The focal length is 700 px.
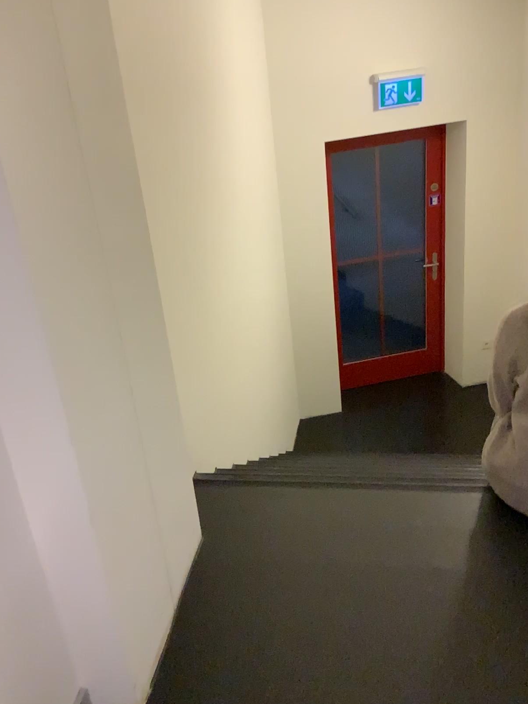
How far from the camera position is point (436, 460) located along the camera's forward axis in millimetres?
2273

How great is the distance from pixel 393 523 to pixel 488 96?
3597 millimetres

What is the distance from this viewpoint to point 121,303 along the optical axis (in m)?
1.49

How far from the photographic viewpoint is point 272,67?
440cm

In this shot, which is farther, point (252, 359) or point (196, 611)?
point (252, 359)

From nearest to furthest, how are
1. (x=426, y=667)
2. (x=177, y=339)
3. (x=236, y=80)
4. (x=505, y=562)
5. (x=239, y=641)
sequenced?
(x=426, y=667) → (x=239, y=641) → (x=505, y=562) → (x=177, y=339) → (x=236, y=80)

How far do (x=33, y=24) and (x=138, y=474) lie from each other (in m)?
0.94

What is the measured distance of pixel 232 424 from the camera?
317cm

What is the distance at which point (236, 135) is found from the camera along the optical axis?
347cm

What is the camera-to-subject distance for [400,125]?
474 cm

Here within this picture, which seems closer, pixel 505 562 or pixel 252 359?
pixel 505 562

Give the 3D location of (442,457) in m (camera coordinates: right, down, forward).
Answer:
(0.60, 0.35, 2.36)

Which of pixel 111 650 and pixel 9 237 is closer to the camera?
pixel 9 237

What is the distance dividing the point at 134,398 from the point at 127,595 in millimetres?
420

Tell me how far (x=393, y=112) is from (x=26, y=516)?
160 inches

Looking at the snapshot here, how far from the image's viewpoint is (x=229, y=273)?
329 cm

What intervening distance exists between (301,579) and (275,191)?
10.5 feet

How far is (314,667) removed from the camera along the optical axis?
1.62 metres

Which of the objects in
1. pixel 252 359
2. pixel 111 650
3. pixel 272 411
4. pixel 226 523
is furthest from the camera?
pixel 272 411

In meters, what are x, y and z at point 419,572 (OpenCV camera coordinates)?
(0.41, 0.58, 1.86)

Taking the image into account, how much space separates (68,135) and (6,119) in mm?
223

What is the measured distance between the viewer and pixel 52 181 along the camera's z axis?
3.88 feet

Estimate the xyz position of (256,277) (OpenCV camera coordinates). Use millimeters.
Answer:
(-47, -430, 3980)
